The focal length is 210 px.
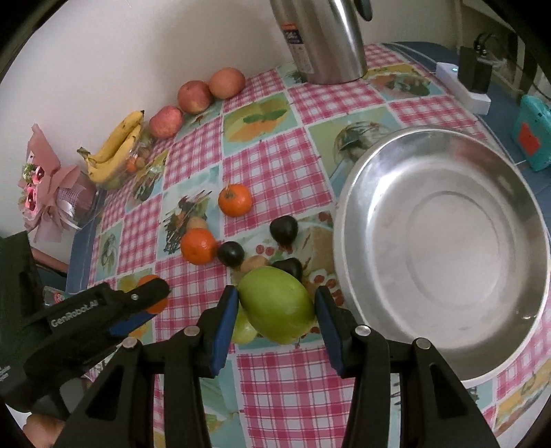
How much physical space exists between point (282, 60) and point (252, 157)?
0.290 meters

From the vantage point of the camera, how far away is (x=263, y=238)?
21.2 centimetres

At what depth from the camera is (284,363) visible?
6.32 inches

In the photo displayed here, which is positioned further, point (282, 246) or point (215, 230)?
point (215, 230)

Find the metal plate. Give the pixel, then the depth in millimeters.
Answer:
[444,254], 140 millimeters

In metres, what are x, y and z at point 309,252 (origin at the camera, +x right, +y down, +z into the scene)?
(0.031, 0.014, 0.189)

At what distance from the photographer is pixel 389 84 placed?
222mm

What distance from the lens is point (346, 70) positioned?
0.779 feet

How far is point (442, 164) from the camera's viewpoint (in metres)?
0.158

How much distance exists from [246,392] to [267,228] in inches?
6.55

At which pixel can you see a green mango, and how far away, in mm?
[277,305], 110 mm

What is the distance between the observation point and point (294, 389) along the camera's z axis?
0.147 metres

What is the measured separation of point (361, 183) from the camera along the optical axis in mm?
165

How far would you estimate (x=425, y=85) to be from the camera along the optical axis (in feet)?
0.650

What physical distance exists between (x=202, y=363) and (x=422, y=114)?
322mm

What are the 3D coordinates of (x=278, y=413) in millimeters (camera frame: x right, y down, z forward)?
(4, 157, 141)

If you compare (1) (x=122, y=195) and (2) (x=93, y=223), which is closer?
(1) (x=122, y=195)

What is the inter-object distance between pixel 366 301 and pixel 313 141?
0.188m

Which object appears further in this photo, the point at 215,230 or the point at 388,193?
the point at 215,230
